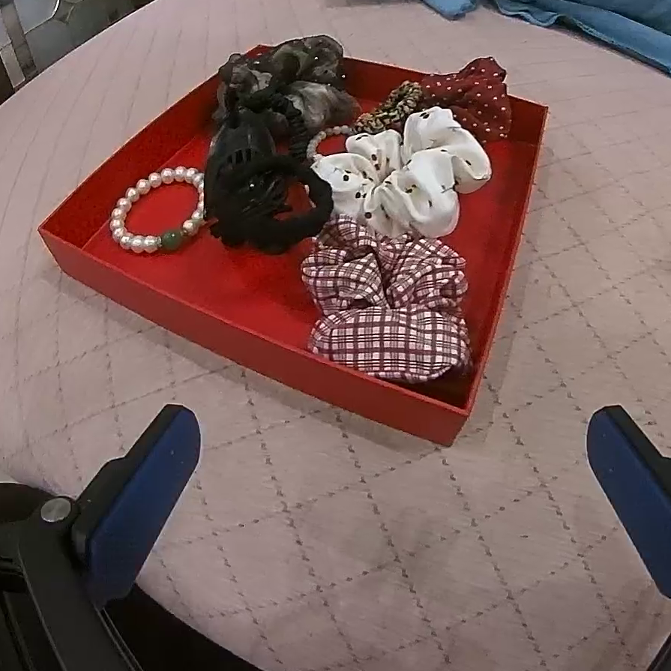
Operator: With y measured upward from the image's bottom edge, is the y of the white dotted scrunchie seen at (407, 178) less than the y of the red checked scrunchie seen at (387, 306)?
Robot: No
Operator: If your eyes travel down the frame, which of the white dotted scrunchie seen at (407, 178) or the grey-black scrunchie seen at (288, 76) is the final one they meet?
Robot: The white dotted scrunchie
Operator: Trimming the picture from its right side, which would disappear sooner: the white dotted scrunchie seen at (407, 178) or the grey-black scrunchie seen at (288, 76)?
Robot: The white dotted scrunchie
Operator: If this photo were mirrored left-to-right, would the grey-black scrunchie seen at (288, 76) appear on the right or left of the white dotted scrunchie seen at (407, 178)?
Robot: Right
